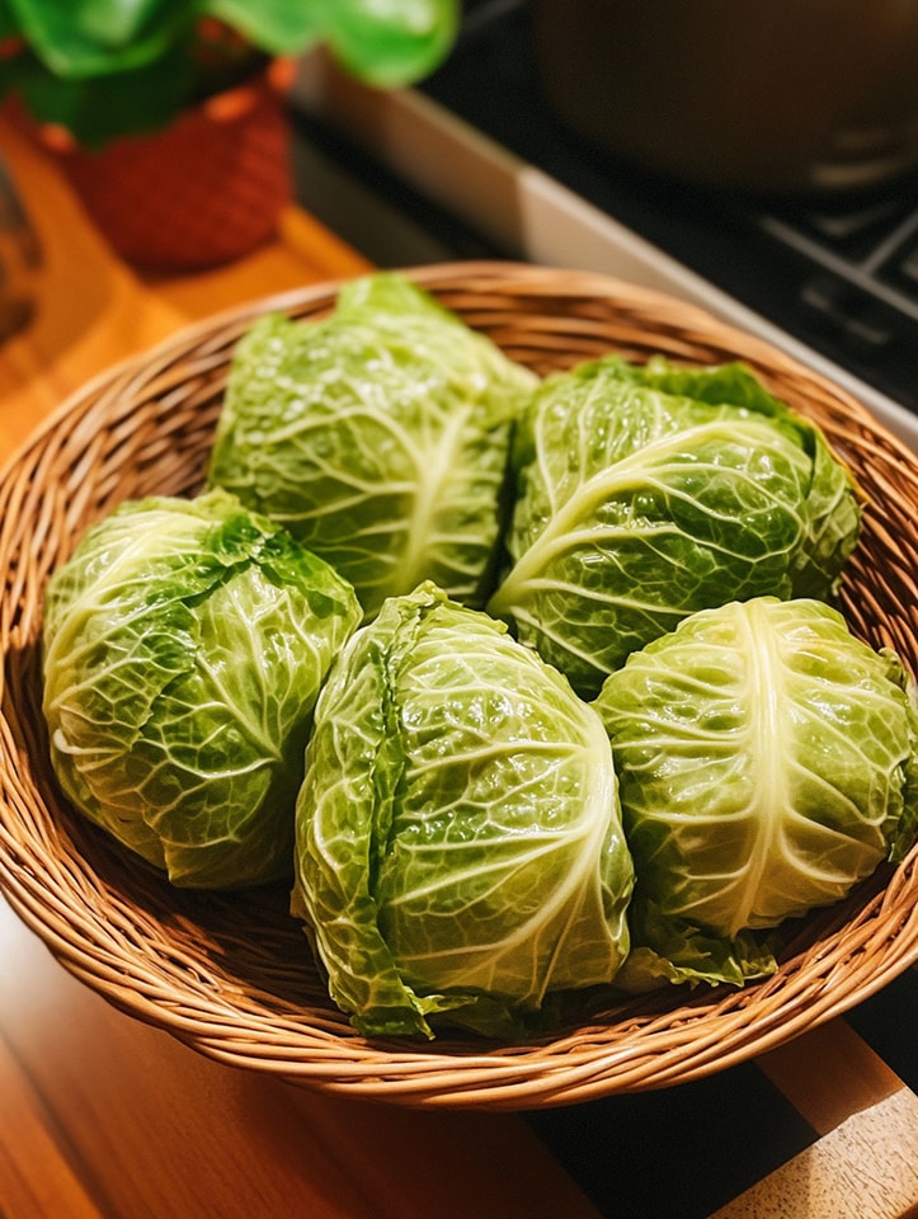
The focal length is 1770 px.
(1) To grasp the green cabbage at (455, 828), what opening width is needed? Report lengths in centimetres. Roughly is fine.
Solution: around 11 cm
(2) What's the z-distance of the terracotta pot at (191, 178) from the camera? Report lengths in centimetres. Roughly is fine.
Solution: around 91 cm
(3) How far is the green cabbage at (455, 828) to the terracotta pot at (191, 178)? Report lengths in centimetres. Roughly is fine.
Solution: around 44 cm
